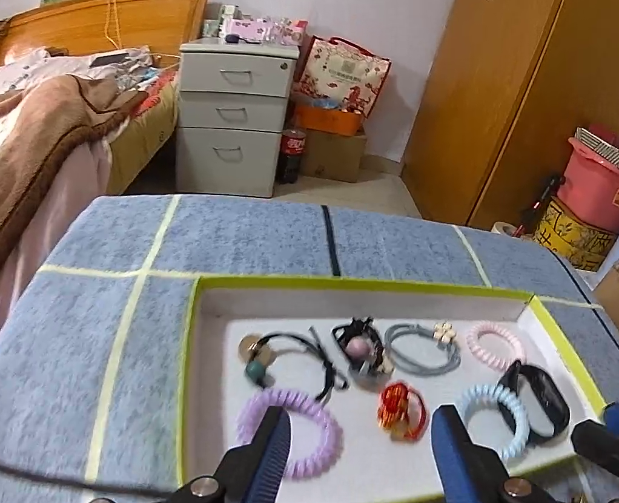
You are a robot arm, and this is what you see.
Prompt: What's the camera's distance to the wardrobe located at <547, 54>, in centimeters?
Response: Approximately 77.3 cm.

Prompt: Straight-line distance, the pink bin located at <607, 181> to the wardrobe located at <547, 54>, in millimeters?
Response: About 396 mm.

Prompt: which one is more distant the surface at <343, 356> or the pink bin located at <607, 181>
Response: The pink bin located at <607, 181> is the farther one.

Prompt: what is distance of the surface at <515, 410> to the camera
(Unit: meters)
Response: Close to 0.192 m.

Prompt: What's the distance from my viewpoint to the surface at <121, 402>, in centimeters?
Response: It's 18.3 cm away.

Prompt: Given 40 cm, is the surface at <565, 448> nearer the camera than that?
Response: yes

